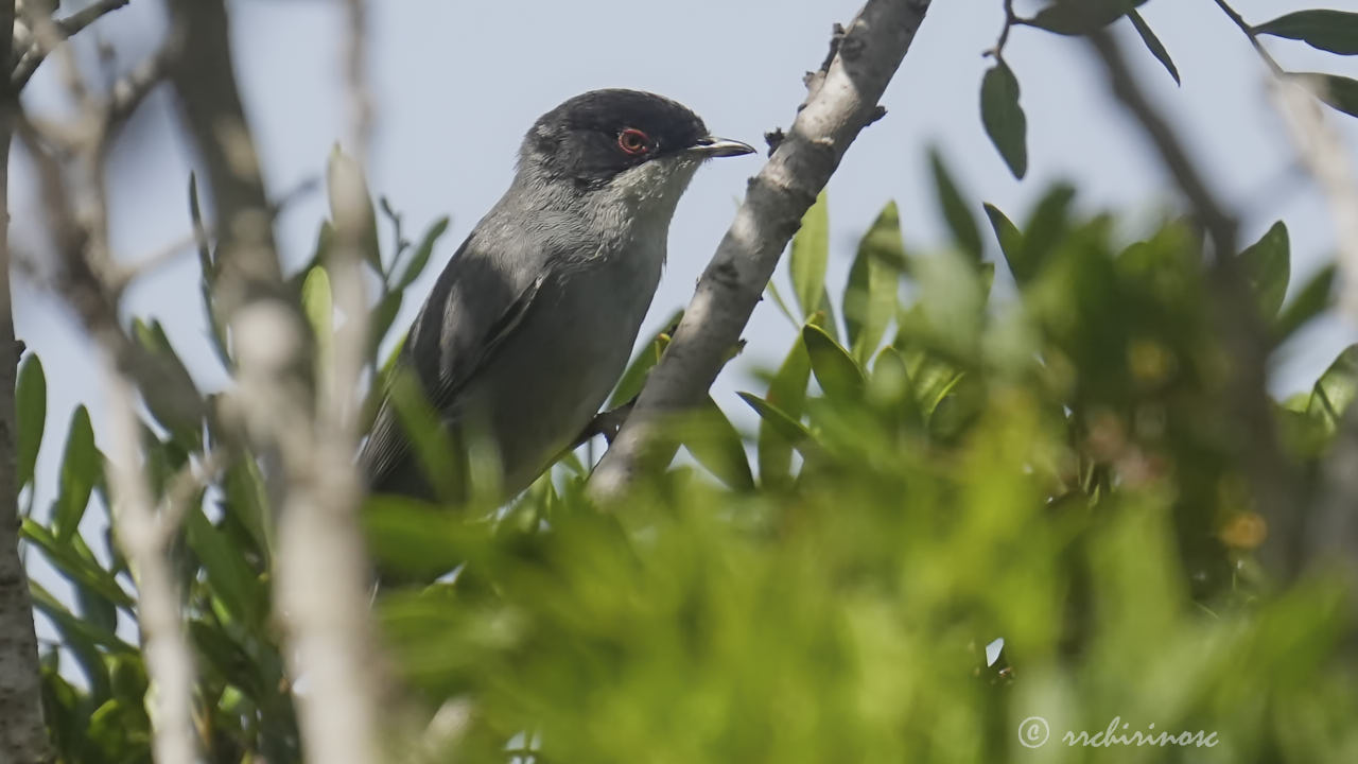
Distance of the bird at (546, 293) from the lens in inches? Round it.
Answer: about 15 inches
